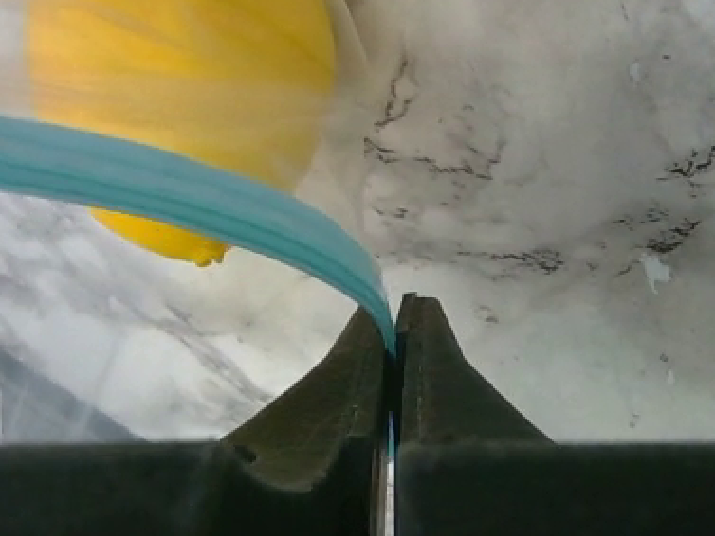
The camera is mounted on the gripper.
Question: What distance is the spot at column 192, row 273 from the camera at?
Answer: 29.9 cm

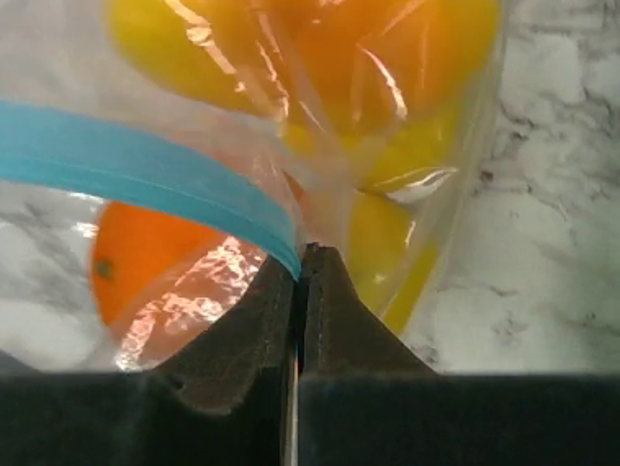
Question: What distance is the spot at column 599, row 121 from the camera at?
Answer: 26.6 cm

